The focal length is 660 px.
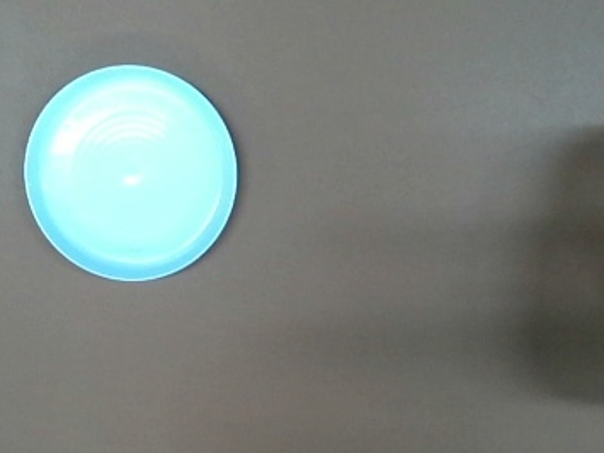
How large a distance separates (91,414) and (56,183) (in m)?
0.22

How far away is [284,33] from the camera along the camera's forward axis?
58.8cm

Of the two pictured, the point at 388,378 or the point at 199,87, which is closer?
the point at 199,87

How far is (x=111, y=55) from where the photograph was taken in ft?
1.89

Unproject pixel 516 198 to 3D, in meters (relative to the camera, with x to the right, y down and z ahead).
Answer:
(0.191, -0.024, 0.619)

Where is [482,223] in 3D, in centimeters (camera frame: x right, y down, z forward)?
(16.1, -0.1, 61.8)

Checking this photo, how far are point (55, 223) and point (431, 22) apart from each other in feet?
1.22

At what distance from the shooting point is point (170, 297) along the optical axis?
1.963 ft

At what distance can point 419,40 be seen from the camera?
599 millimetres

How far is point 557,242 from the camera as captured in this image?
62.6 cm

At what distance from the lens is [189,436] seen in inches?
24.04

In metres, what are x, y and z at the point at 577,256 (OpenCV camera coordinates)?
(0.249, 0.029, 0.629)

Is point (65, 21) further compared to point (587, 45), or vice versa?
point (587, 45)

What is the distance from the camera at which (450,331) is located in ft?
2.05

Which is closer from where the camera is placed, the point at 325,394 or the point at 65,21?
the point at 65,21

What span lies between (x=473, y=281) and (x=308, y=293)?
15.2 cm

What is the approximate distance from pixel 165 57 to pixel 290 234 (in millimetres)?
190

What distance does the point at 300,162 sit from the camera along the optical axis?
23.59 inches

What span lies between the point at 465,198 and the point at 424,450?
24.2cm

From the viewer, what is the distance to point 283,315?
1.998 ft
